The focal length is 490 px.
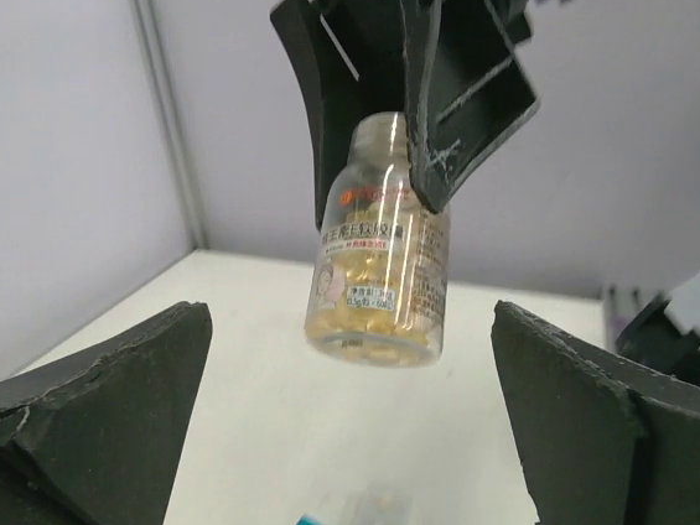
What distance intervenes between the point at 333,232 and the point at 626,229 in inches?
24.42

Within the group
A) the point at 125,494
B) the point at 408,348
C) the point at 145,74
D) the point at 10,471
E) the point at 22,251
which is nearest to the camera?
the point at 10,471

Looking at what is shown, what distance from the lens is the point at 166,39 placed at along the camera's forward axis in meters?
0.795

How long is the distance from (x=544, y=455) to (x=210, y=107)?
830 millimetres

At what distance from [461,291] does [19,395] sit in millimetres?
681

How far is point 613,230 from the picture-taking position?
2.198 ft

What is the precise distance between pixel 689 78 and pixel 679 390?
24.77 inches

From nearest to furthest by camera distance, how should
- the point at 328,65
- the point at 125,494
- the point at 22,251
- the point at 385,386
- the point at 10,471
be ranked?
the point at 10,471 → the point at 125,494 → the point at 328,65 → the point at 385,386 → the point at 22,251

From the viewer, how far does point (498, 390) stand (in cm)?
53.7

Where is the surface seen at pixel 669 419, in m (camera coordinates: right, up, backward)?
(0.044, -0.022, -0.067)

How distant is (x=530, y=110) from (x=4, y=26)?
0.689 m

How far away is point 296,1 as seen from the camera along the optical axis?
8.74 inches

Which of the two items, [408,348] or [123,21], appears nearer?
[408,348]

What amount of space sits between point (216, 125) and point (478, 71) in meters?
0.716

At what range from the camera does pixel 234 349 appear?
0.641 meters

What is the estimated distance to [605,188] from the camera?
2.128ft

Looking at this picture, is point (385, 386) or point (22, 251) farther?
point (22, 251)

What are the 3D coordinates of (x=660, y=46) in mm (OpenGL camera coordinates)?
(359, 250, -553)

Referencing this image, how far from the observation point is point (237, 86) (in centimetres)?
78.7

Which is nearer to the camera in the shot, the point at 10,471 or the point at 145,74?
the point at 10,471

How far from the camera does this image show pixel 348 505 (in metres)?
0.429

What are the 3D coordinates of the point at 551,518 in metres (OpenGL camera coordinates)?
(0.043, -0.055, -0.104)

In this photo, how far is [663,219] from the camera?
2.101 feet
